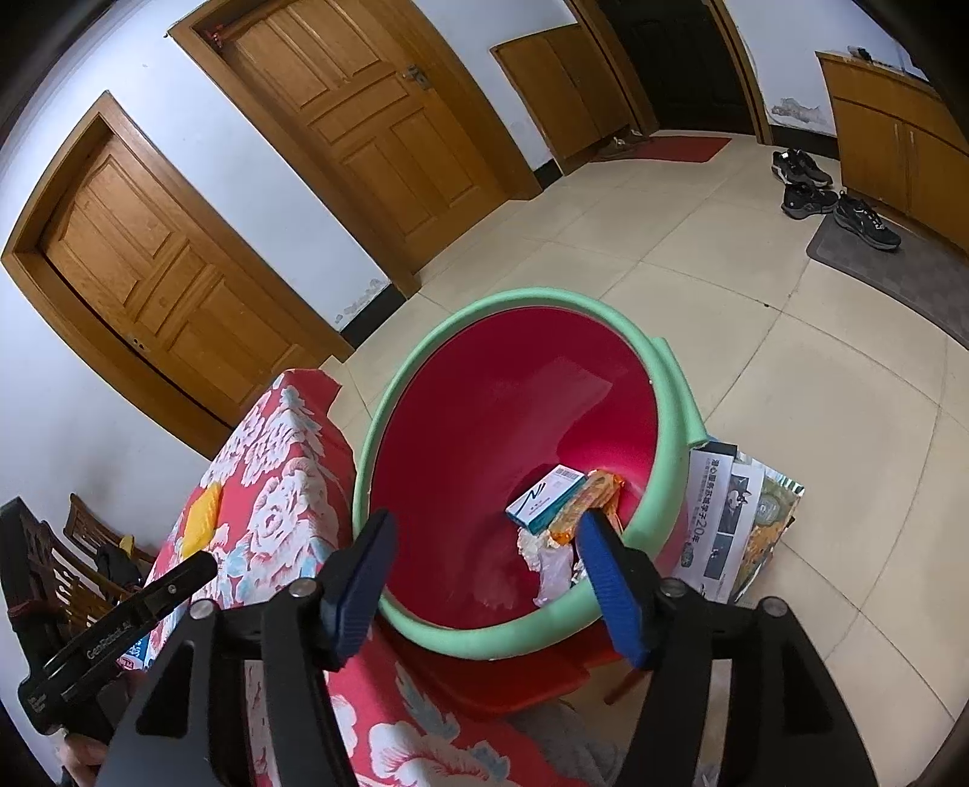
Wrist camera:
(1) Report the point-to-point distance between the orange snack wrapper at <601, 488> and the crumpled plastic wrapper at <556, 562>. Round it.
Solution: 4 inches
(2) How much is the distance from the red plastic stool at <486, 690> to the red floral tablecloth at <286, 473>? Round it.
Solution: 9 inches
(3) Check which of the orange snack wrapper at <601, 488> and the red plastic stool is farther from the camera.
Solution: The orange snack wrapper
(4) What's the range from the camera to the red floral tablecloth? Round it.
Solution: 11 inches
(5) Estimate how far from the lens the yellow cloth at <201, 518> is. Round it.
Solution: 13 inches
